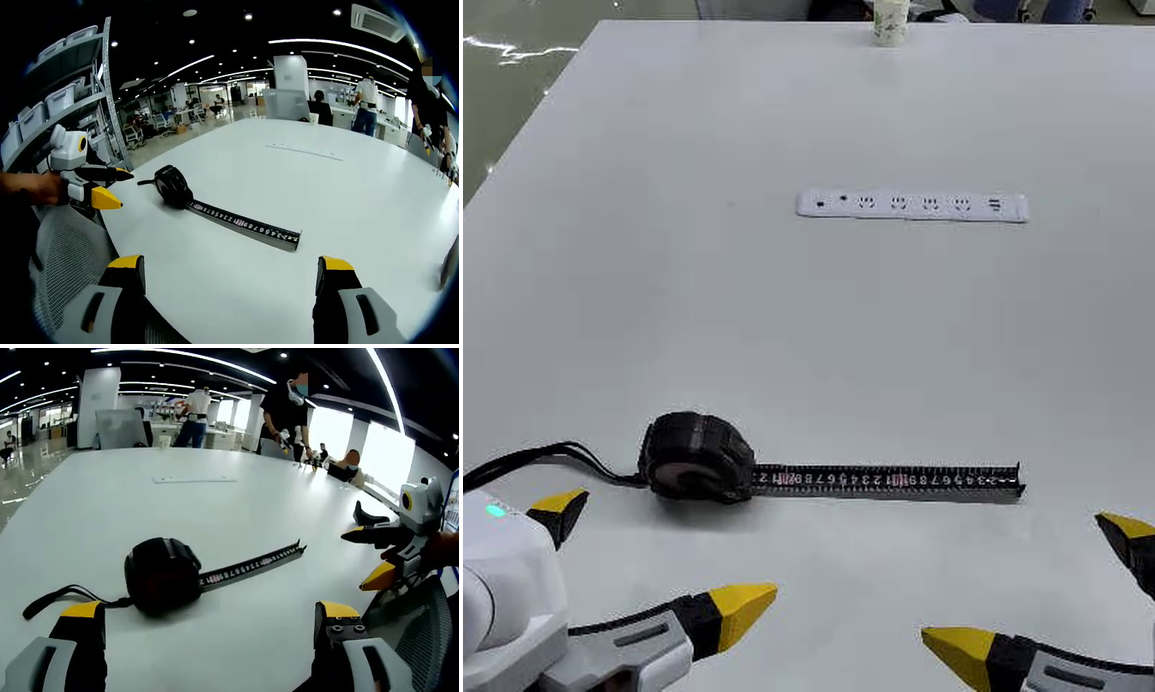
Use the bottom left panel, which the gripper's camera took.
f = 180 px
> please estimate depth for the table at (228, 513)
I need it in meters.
0.453
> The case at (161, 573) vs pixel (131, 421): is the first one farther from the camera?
No.
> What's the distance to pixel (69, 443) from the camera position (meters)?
3.414
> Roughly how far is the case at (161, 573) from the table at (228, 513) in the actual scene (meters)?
0.305
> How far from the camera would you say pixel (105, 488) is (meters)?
0.438
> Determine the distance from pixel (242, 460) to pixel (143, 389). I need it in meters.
6.484
